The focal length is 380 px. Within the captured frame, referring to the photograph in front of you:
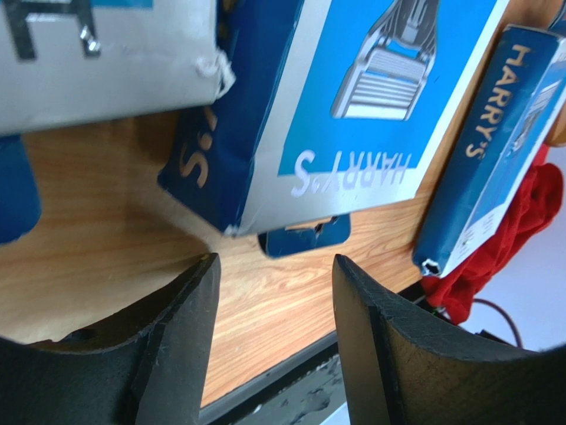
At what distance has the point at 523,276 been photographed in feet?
2.300

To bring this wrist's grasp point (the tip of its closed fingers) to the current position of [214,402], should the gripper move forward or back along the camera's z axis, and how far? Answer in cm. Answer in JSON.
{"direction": "forward", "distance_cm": 7.0}

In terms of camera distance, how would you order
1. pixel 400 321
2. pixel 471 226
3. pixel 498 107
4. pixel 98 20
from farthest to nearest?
pixel 471 226 → pixel 498 107 → pixel 400 321 → pixel 98 20

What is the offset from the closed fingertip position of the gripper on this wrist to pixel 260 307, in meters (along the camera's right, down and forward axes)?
(-0.009, 0.029, 0.050)

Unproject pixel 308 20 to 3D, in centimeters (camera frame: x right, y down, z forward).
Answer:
(0.5, -3.9, 7.8)

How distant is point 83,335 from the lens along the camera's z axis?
0.071 m

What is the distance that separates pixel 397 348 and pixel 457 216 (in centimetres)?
25.2

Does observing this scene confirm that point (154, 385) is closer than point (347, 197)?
Yes

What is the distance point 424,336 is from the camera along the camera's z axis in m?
0.074

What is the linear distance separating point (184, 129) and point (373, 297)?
64 mm

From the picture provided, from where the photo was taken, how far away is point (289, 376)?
11.63 inches

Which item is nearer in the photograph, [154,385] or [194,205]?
[154,385]

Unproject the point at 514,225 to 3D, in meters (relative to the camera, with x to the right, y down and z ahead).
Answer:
(0.260, 0.014, 0.431)

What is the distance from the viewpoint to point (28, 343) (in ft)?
0.358

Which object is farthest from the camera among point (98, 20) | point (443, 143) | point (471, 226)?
point (471, 226)

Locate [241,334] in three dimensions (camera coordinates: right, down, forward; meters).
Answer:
(-0.022, 0.064, 0.199)

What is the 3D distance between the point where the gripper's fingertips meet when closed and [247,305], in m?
0.049

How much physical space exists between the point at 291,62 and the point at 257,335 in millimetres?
166

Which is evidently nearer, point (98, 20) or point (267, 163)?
point (98, 20)

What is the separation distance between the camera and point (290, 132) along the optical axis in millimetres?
92

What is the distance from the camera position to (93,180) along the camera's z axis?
0.100 metres

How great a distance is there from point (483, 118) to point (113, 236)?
247 mm

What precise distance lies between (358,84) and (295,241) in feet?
0.188

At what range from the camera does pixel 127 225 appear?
0.115 metres

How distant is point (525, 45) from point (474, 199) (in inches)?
4.09

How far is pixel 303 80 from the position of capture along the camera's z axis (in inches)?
3.42

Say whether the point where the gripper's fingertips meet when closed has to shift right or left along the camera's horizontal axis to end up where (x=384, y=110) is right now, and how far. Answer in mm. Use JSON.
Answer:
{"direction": "right", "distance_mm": 35}
